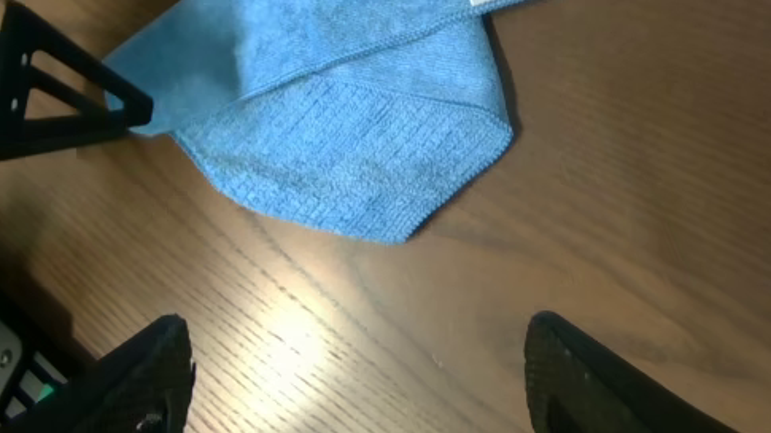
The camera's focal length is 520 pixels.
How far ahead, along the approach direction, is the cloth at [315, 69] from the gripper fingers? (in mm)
238 mm forward.

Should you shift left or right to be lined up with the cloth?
Pretty sure it's left.

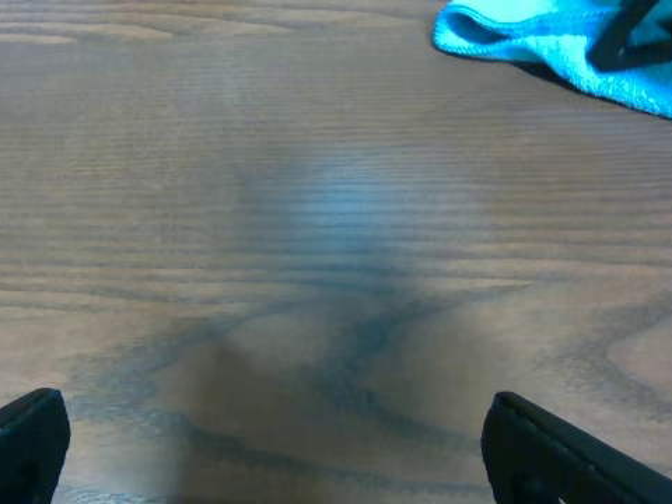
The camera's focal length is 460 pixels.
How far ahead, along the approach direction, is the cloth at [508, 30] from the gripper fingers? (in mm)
224 mm forward.

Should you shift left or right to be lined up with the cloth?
Pretty sure it's right.

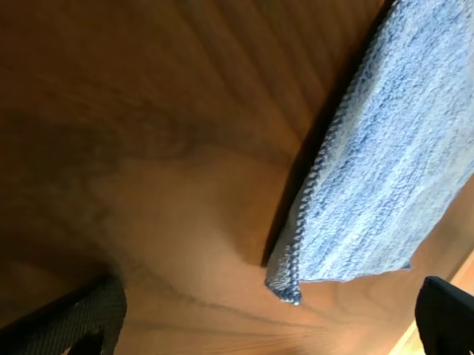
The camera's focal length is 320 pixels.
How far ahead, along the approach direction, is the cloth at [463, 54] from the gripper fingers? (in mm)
126 mm forward.

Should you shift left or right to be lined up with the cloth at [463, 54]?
Pretty sure it's right.

